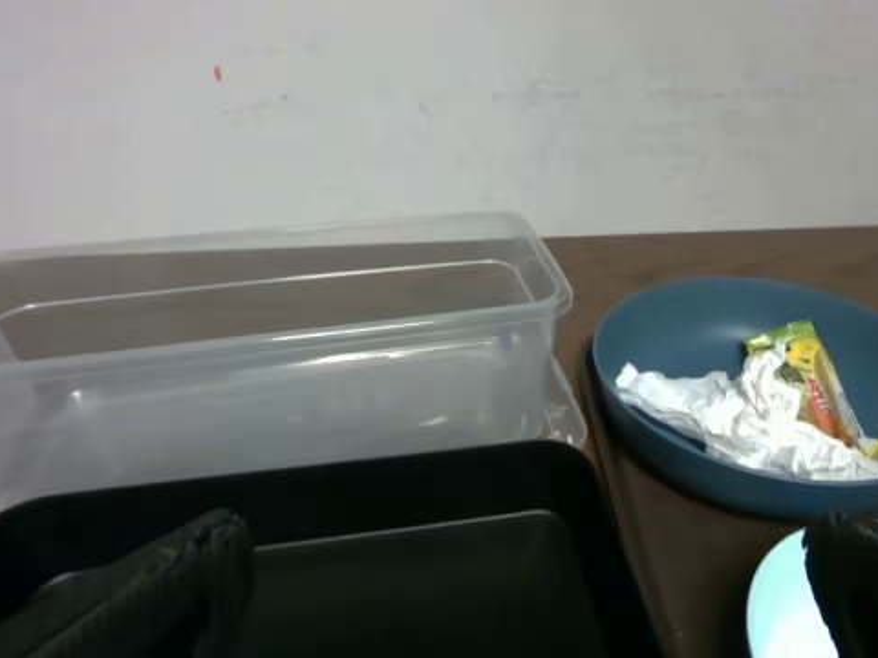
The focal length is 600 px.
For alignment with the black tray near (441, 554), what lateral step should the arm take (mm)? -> left: 39
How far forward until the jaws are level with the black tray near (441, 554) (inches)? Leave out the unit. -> 5.3
